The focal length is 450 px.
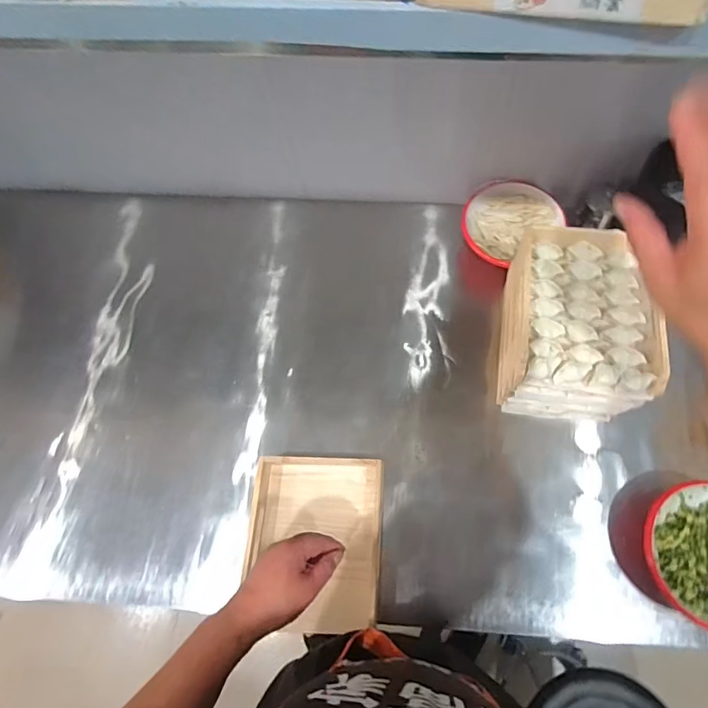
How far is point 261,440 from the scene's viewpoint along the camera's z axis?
2.702ft

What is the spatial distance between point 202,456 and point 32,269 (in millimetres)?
875

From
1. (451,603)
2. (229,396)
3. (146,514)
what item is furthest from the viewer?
(229,396)

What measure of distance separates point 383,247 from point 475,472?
674 millimetres

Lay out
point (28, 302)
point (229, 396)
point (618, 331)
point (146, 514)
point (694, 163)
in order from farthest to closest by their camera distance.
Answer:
point (28, 302) → point (229, 396) → point (146, 514) → point (618, 331) → point (694, 163)

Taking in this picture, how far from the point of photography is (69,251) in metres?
1.400

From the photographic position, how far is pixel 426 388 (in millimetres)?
778

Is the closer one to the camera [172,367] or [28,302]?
[172,367]

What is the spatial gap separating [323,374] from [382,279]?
444 millimetres

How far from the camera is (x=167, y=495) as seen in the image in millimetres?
802

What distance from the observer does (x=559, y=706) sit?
2.657 feet

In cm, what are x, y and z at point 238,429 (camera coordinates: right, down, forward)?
(-20.1, 13.6, 85.0)

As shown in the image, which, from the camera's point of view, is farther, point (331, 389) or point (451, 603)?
point (331, 389)

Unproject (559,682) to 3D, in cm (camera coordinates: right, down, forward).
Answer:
(40.8, 65.0, 84.9)

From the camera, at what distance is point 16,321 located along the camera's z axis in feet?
4.118

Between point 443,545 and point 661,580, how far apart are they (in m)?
0.310

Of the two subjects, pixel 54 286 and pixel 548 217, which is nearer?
pixel 548 217

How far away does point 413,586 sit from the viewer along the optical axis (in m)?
0.686

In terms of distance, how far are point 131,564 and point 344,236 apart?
0.848 meters

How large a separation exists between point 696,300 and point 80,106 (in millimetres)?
1205

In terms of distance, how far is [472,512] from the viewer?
0.720 meters

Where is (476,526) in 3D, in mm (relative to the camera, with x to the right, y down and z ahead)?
(201, 278, 711)

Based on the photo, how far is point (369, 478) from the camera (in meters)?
0.736
